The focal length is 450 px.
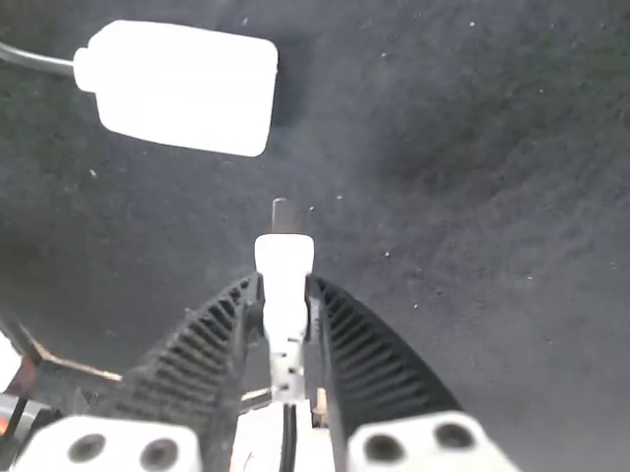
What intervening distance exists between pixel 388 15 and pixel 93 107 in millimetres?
97

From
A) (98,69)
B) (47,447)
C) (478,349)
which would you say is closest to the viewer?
(47,447)

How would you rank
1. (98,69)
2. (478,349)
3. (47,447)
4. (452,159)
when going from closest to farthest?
(47,447), (98,69), (452,159), (478,349)

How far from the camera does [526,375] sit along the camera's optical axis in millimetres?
221

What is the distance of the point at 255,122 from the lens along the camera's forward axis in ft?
0.421

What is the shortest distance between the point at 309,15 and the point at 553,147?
0.089m

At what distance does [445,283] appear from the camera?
0.612 ft

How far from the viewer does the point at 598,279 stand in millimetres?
181

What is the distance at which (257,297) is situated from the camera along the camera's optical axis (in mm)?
119

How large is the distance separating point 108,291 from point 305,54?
0.136 metres

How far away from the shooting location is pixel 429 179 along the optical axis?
15.6 centimetres

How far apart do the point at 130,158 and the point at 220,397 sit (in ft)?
0.334

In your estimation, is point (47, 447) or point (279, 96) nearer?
point (47, 447)

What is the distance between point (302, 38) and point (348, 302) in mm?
77

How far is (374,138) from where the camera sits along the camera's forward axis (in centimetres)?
14.8

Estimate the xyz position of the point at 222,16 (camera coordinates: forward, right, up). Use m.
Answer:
(0.127, -0.024, 0.060)

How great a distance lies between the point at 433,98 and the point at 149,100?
84mm

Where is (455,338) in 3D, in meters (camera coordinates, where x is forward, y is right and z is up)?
(0.207, 0.067, -0.051)

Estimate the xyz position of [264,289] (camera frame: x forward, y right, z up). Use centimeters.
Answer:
(12.4, -1.2, -1.7)

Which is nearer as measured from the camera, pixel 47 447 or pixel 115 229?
pixel 47 447

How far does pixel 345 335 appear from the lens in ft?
0.342

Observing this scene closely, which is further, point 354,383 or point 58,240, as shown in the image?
point 58,240

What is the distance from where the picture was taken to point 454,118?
0.142 metres
